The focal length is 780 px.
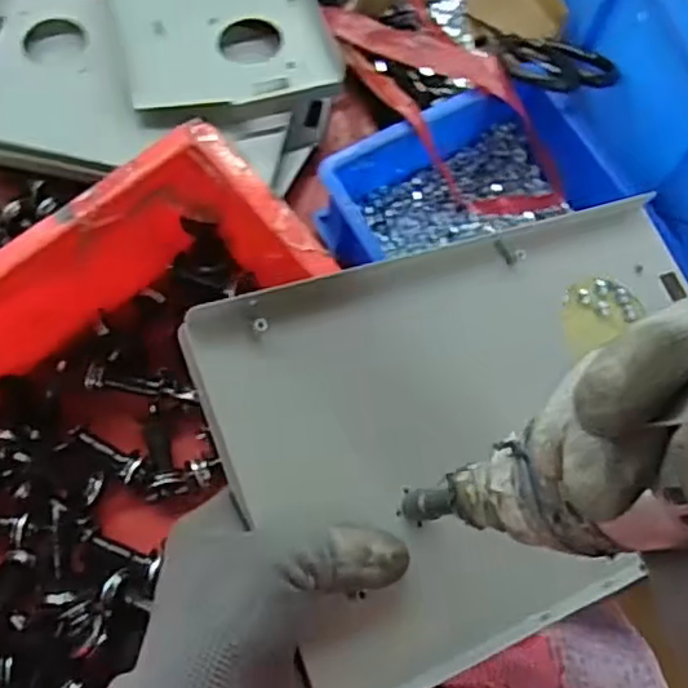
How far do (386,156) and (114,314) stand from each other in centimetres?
24.9

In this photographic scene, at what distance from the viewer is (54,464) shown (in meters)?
0.560

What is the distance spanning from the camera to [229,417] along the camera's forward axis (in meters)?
0.315

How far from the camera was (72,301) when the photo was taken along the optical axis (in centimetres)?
55.0

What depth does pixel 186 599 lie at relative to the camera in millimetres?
280

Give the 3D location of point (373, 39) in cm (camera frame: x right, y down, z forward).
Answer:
(2.4, -24.8, 63.0)

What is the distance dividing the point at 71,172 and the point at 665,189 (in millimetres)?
447

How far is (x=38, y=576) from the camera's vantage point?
0.538 metres

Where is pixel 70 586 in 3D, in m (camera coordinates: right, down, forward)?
(-0.188, 0.166, 0.535)

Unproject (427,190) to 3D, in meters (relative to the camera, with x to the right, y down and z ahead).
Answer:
(0.067, -0.124, 0.631)

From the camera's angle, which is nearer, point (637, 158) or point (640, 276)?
point (640, 276)

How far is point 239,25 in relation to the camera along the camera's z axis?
63.6 cm

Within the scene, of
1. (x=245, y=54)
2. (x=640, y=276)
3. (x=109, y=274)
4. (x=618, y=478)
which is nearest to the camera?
(x=618, y=478)

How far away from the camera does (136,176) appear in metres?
0.491

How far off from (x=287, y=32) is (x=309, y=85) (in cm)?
5.7

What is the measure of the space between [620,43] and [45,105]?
1.467 ft

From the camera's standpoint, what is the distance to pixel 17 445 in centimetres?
54.3

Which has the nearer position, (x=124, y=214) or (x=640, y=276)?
(x=640, y=276)

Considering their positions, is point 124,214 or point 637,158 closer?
point 124,214

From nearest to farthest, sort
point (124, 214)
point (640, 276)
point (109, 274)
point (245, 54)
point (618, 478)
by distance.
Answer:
point (618, 478), point (640, 276), point (124, 214), point (109, 274), point (245, 54)

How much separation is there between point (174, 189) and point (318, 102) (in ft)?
0.632

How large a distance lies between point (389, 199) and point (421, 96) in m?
0.110

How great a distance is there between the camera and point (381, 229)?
61.3 cm
